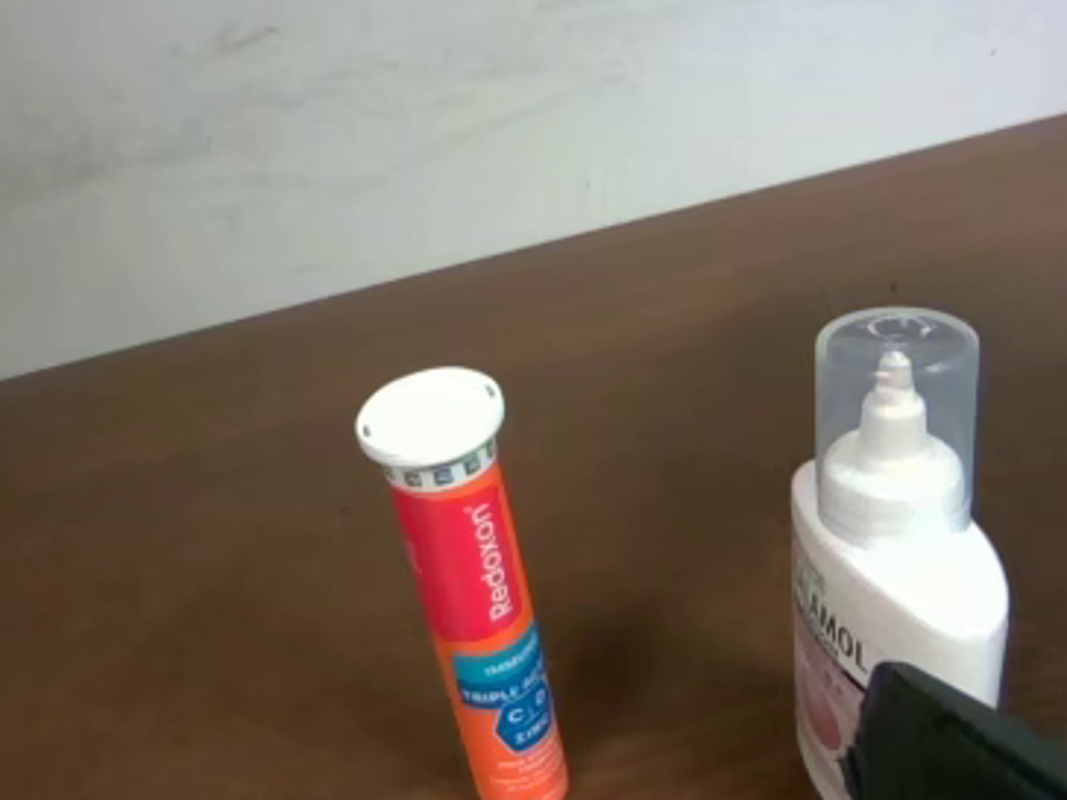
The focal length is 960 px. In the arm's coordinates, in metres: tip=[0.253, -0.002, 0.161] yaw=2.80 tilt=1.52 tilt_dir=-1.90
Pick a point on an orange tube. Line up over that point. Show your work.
Orange tube: pixel (473, 602)
Going straight down, the gripper lands: below the image
Error right in the image ≈ -0.002 m
Error up in the image ≈ 0.110 m
Image right, in the arm's axes = (cos(yaw), sin(yaw)) = (cos(2.80), sin(2.80)) = (-0.942, 0.335)
Image up, in the arm's axes = (-sin(yaw), cos(yaw)) = (-0.335, -0.942)
Move = error right · image right + error up · image up = -0.002 · (-0.942, 0.335) + 0.110 · (-0.335, -0.942) = (-0.035, -0.104) m
Goal = tip + move = (0.253, -0.002) + (-0.035, -0.104) = (0.218, -0.106) m
Distance to move = √((-0.035)² + (-0.104)²) = 0.110 m
Lined up already (within 0.02 m)? 0.110 ≥ 0.02, so no
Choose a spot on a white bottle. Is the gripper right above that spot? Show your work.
White bottle: pixel (892, 602)
Going straight down, the gripper lands: below the image
Error right in the image ≈ 0.087 m
Error up in the image ≈ 0.085 m
Image right, in the arm's axes = (cos(yaw), sin(yaw)) = (cos(2.80), sin(2.80)) = (-0.942, 0.335)
Image up, in the arm's axes = (-sin(yaw), cos(yaw)) = (-0.335, -0.942)
Move = error right · image right + error up · image up = 0.087 · (-0.942, 0.335) + 0.085 · (-0.335, -0.942) = (-0.110, -0.051) m
Goal = tip + move = (0.253, -0.002) + (-0.110, -0.051) = (0.143, -0.053) m
Distance to move = √((-0.110)² + (-0.051)²) = 0.121 m
Lined up (within 0.02 m)? 0.121 ≥ 0.02, so no
